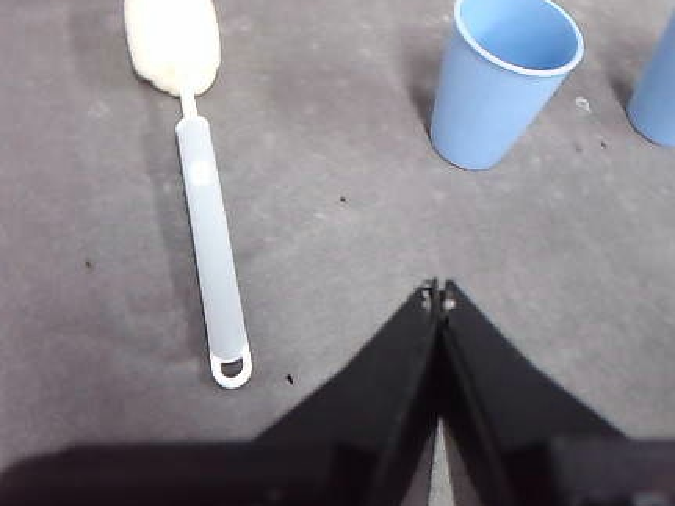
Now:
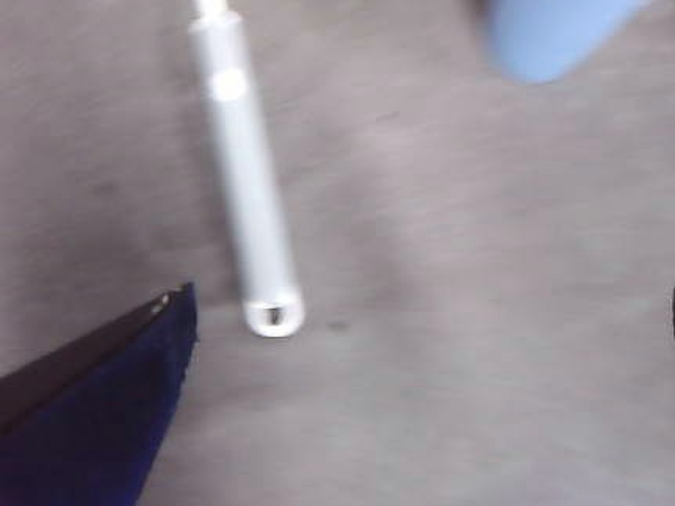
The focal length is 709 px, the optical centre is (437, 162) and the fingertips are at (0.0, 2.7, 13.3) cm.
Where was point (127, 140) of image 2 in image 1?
[109, 224]
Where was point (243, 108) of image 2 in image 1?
[211, 193]
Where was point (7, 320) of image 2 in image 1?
out of view
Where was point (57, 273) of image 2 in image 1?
[39, 335]
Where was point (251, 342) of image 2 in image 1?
[209, 393]
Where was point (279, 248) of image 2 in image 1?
[236, 310]
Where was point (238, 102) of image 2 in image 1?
[207, 188]
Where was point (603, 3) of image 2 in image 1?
[518, 91]
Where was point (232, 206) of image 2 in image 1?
[197, 275]
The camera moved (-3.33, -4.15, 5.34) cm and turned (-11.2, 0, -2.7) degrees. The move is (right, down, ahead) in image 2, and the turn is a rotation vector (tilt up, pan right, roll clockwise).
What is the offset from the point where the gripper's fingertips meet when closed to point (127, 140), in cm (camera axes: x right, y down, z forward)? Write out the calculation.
Match in image 1: (109, 224)
Lens distortion: small
Corrected for the turn = (109, 224) rotated by (11.2, 0, 2.7) degrees = (108, 69)
Shift in y = 69 − 140 = -71 px
Pixels from centre = 69 − 162 = -93 px
Depth = (focal length × move down − pixels from centre × move ahead) ÷ shift = (709 × (-4.15) − (-93) × 5.34) ÷ (-71) = (-2942.35 − (-496.62)) ÷ (-71) = -2445.73 ÷ (-71) = 34.4 cm
Right of the camera = (x − centre x) × depth ÷ focal length = (127 − 437) × 34.4 ÷ 709 = -15.0 cm
Down from the camera = (y − centre y) × depth ÷ focal length = (140 − 162) × 34.4 ÷ 709 = -1.1 cm
Offset = (right, down, depth) − fingertips = (-15.0, -1.1, 34.4) − (0.0, 2.7, 13.3) = (-15.0, -3.8, 21.1) cm
Would the fingertips close on that exact spot? no
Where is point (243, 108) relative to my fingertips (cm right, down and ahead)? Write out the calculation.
Match in image 1: (211, 193)
Lens distortion: small
Corrected for the turn = (211, 193) rotated by (11.2, 0, 2.7) degrees = (210, 43)
Shift in y = 43 − 108 = -65 px
Pixels from centre = 43 − 162 = -119 px
Depth = (focal length × move down − pixels from centre × move ahead) ÷ shift = (709 × (-4.15) − (-119) × 5.34) ÷ (-65) = (-2942.35 − (-635.46)) ÷ (-65) = -2306.89 ÷ (-65) = 35.5 cm
Right of the camera = (x − centre x) × depth ÷ focal length = (243 − 437) × 35.5 ÷ 709 = -9.7 cm
Down from the camera = (y − centre y) × depth ÷ focal length = (108 − 162) × 35.5 ÷ 709 = -2.7 cm
Offset = (right, down, depth) − fingertips = (-9.7, -2.7, 35.5) − (0.0, 2.7, 13.3) = (-9.7, -5.4, 22.2) cm
Would the fingertips close on that exact spot? no
